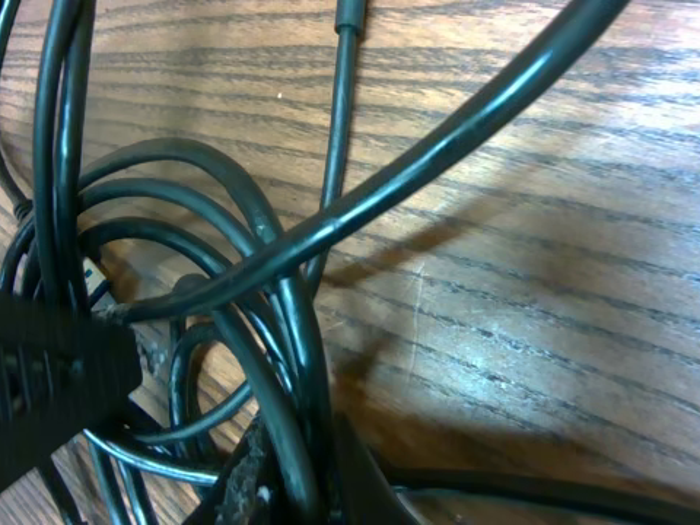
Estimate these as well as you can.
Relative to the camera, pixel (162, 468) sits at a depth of 113 millimeters.
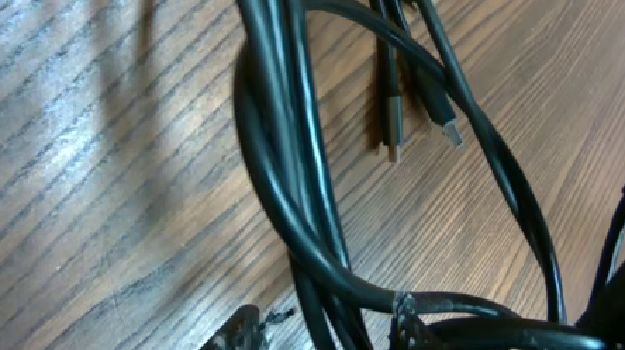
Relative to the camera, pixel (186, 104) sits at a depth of 151 millimeters.
